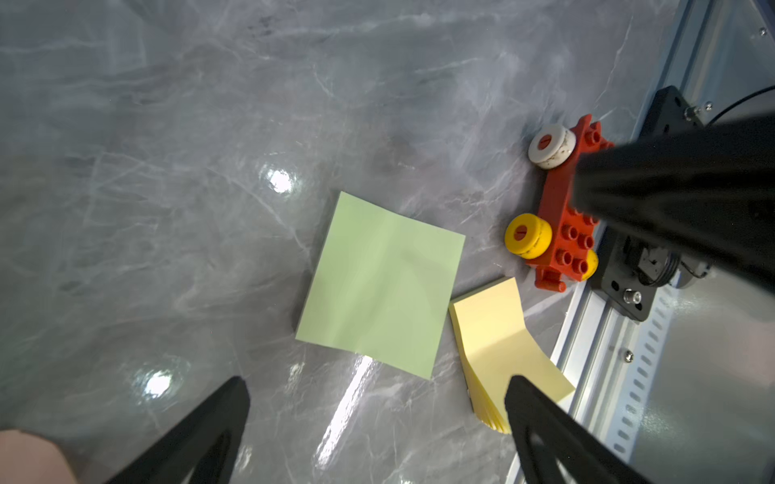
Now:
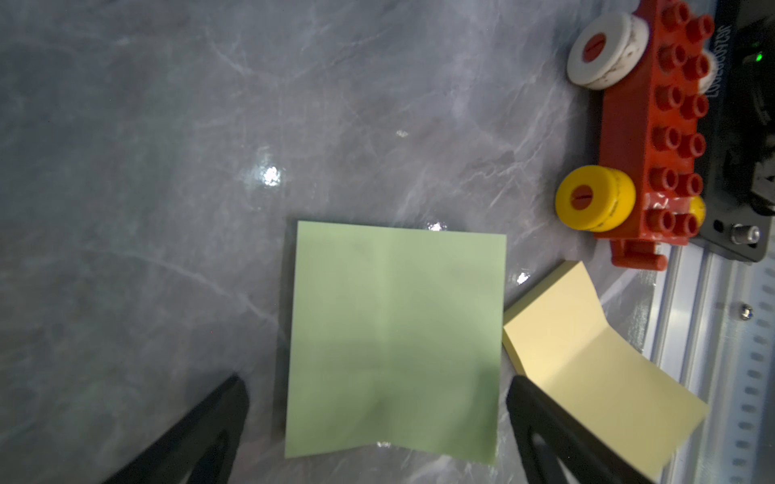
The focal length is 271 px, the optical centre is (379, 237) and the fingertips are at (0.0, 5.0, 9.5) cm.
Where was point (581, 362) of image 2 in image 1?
[501, 346]
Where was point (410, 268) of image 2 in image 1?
[401, 241]
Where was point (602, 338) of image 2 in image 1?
[519, 335]
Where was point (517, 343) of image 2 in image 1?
[460, 317]
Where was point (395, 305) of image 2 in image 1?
[386, 263]
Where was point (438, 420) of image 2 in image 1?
[397, 346]
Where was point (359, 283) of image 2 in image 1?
[367, 241]
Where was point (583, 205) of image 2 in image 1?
[520, 237]
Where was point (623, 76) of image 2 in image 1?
[558, 164]
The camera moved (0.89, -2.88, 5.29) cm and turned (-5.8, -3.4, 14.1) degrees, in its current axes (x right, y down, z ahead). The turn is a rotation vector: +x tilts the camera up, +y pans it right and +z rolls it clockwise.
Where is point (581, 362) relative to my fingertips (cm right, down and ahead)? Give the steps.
In image 1: (501, 346)
Lens distortion: small
With the camera's turn undone = (501, 346) rotated by (5.8, 3.4, -14.1) degrees = (537, 284)
Parallax in y = 284 - 362 = -78 px
Pixels from centre = 284 - 237 = 47 px
Depth = (focal length * move down - pixels from centre * move ahead) / parallax = (271 * (-2.88) - 47 * 5.29) / (-78) = (-780.48 - 248.63) / (-78) = -1029.11 / (-78) = 13.2 cm
Right of the camera ~ 9.9 cm
Down from the camera ~ 5.7 cm
Offset = (right, down, depth) - fingertips = (9.9, 5.7, 13.2) - (0.0, 5.0, 9.5) = (9.9, 0.7, 3.7) cm
Would the fingertips close on that exact spot? no
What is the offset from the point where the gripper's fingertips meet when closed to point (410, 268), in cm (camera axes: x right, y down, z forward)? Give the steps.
In image 1: (401, 241)
Lens distortion: small
With the camera's turn undone = (401, 241) rotated by (5.8, 3.4, -14.1) degrees = (414, 206)
Parallax in y = 206 - 268 = -62 px
Pixels from centre = 206 - 237 = -31 px
Depth = (focal length * move down - pixels from centre * move ahead) / parallax = (271 * (-2.88) - (-31) * 5.29) / (-62) = (-780.48 - (-163.99)) / (-62) = -616.49 / (-62) = 9.9 cm
Right of the camera = (x - centre x) * depth / focal length = (410 - 379) * 9.9 / 271 = 1.1 cm
Down from the camera = (y - centre y) * depth / focal length = (268 - 237) * 9.9 / 271 = 1.1 cm
Offset = (right, down, depth) - fingertips = (1.1, 1.1, 9.9) - (0.0, 5.0, 9.5) = (1.1, -3.9, 0.4) cm
Would the fingertips close on that exact spot? no
